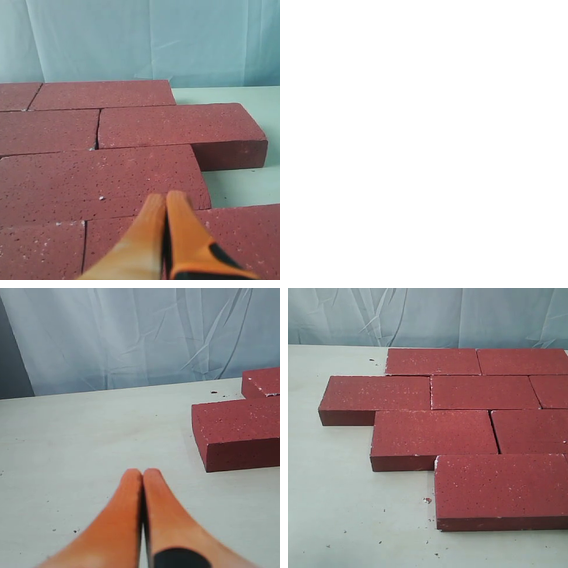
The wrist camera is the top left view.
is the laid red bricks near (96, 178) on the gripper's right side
no
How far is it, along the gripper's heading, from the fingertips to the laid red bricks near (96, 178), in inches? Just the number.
8.0
